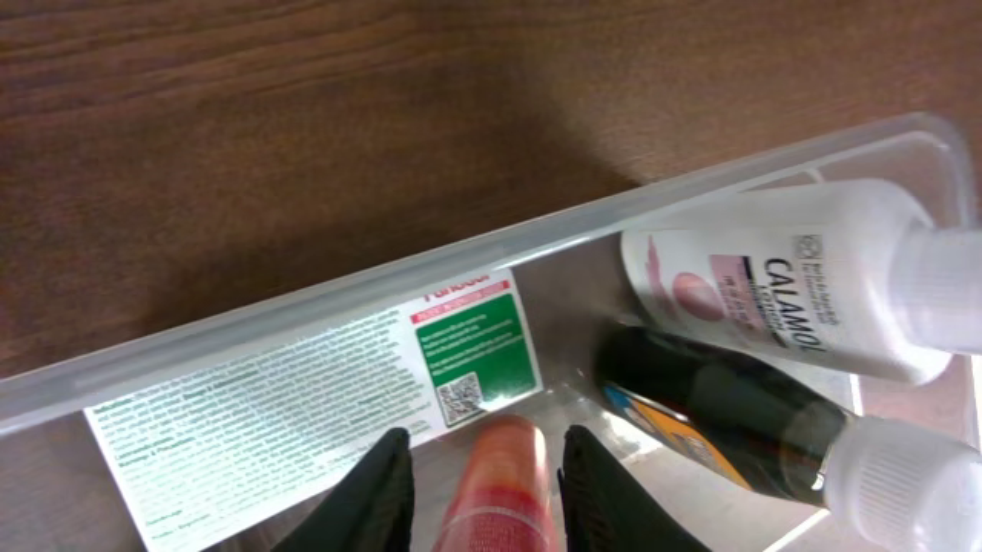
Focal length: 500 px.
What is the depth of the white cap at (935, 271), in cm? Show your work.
Physical size ≈ 2.9 cm
Edges: (935, 230), (935, 348)
Size in pixels = 348 − 230 = 118 px
Depth = focal length × physical size / size in pixels = 500 × 2.9 / 118 = 12.3 cm
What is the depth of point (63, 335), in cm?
14.4
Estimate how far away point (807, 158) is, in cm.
11.2
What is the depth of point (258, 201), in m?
0.161
